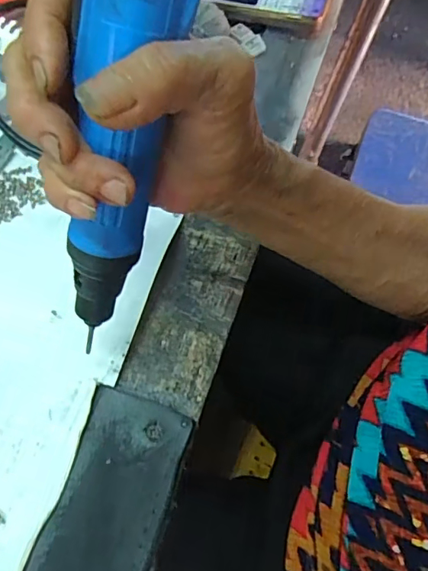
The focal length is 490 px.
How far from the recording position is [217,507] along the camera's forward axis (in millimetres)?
339

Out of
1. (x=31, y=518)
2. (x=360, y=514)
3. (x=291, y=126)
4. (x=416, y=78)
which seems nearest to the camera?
(x=31, y=518)

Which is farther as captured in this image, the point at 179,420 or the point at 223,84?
the point at 179,420

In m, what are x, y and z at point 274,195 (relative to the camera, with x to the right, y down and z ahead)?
(0.026, -0.042, 0.237)

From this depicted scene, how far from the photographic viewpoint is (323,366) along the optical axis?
0.389 metres

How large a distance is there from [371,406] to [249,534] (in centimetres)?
11.4

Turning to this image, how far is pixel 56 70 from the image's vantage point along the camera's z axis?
0.159m

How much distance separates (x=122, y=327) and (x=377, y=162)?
0.946 metres

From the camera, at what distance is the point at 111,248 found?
0.201 metres

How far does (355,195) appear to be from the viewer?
260 mm

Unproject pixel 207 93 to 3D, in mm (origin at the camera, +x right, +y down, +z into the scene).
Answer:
(-4, -64, 167)

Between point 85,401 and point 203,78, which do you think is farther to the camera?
point 85,401

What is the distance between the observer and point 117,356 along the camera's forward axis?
0.286 m

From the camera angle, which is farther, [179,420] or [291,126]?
[291,126]

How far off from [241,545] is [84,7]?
1.004 ft

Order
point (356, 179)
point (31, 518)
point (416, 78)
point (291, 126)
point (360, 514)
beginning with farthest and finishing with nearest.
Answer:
point (416, 78) → point (356, 179) → point (291, 126) → point (360, 514) → point (31, 518)

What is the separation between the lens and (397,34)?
1.450m

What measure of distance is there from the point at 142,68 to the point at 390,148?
3.504ft

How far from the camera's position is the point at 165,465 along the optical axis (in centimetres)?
25.7

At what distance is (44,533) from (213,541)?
12.2 centimetres

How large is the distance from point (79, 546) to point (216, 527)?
11.8 centimetres

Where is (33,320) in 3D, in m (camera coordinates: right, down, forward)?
(-0.112, 0.021, 0.290)

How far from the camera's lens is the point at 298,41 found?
42.7 cm
